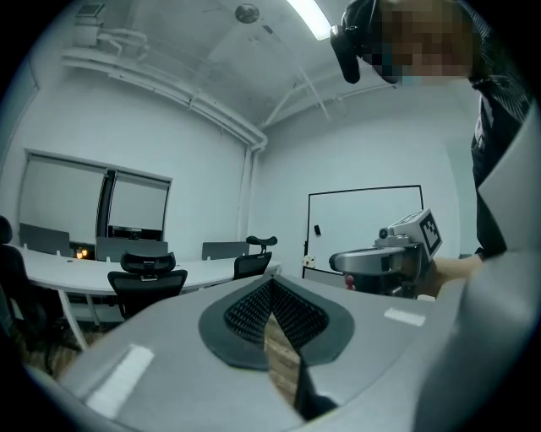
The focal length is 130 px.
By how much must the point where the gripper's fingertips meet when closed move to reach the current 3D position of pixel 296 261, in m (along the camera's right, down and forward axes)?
(0.383, 0.674, 1.682)

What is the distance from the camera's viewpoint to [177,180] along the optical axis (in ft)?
4.70

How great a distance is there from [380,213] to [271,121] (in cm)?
257.4

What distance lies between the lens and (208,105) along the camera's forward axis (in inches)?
54.78

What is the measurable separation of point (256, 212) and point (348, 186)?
1.59 metres

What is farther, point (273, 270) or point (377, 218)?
point (273, 270)

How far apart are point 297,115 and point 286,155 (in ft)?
3.24

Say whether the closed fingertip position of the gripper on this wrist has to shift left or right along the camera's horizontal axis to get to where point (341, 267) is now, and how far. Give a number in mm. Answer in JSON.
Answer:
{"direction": "right", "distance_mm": 76}

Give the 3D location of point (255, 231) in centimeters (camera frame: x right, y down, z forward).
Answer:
(-26.2, 34.4, 232.1)

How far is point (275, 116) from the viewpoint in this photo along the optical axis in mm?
2194

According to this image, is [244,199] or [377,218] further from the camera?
[244,199]

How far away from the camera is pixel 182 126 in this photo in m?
1.41

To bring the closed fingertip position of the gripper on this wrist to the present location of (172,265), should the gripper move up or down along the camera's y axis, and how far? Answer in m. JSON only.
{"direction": "down", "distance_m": 0.294}

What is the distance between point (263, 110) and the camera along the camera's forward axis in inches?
89.06

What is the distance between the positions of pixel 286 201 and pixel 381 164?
1.46m

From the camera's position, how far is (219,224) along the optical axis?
1.90 metres

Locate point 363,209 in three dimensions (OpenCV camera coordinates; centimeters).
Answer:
(96.5, -3.5, 113.3)

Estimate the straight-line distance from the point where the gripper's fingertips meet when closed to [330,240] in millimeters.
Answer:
1390

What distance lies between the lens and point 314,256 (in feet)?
4.57

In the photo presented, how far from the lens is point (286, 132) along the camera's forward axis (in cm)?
226.3

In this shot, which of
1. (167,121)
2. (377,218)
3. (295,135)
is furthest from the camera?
(295,135)

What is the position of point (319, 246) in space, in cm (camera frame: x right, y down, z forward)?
(56.3, 38.8, 137.6)

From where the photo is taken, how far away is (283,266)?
190.2 cm

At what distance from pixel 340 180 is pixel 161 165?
2.35 m

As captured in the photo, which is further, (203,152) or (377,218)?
(203,152)

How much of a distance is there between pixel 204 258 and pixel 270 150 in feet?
7.50

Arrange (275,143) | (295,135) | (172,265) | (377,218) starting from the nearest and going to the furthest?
(172,265), (377,218), (295,135), (275,143)
